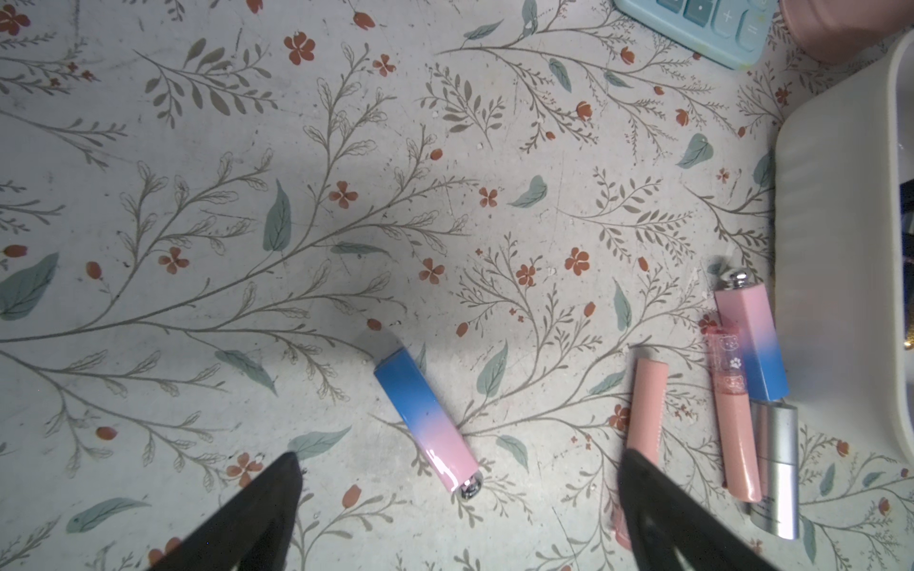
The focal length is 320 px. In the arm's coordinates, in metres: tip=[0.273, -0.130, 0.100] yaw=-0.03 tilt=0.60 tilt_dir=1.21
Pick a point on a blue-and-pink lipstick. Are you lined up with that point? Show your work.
Blue-and-pink lipstick: at (426, 420)
Going straight down, the gripper lands at: (428, 408)
Gap right in the image ~ -0.001 m
Gap up in the image ~ -0.005 m
Image right, in the arm's axes = (cos(yaw), sin(yaw)) = (cos(-0.03), sin(-0.03)) = (1.000, -0.030)
Image up, in the arm's axes = (-sin(yaw), cos(yaw)) = (0.030, 1.000)
Move = gap right * image right + gap up * image up = -0.001 * (1.000, -0.030) + (-0.005) * (0.030, 1.000) = (-0.001, -0.005) m
Goal = tip + move = (0.273, -0.130) + (-0.001, -0.005) = (0.272, -0.135) m
Distance to move = sqrt((-0.001)**2 + (-0.005)**2) = 0.005 m
Lined up (within 0.02 m)? 0.005 < 0.02, so yes
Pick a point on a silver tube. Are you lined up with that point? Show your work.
Silver tube: at (776, 474)
Going straight down, the gripper lands at: (428, 408)
Gap right in the image ~ 0.225 m
Gap up in the image ~ -0.051 m
Image right, in the arm's axes = (cos(yaw), sin(yaw)) = (cos(-0.03), sin(-0.03)) = (1.000, -0.030)
Image up, in the arm's axes = (-sin(yaw), cos(yaw)) = (0.030, 1.000)
Move = gap right * image right + gap up * image up = 0.225 * (1.000, -0.030) + (-0.051) * (0.030, 1.000) = (0.223, -0.058) m
Goal = tip + move = (0.273, -0.130) + (0.223, -0.058) = (0.496, -0.188) m
Distance to move = sqrt(0.223**2 + (-0.058)**2) = 0.230 m
Lined up (within 0.02 m)? 0.230 >= 0.02, so no
